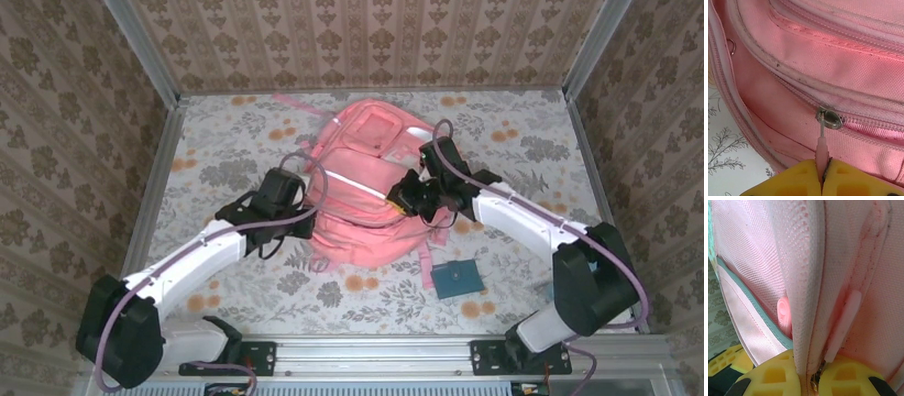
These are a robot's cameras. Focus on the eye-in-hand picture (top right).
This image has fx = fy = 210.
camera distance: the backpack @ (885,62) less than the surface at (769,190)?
no
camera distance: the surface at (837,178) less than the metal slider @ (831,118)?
yes
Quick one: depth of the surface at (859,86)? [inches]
approx. 4.6 inches
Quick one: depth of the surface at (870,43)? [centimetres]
approx. 11.9 centimetres
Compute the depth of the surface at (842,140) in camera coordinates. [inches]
approx. 4.7 inches
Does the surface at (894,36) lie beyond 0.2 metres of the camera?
no
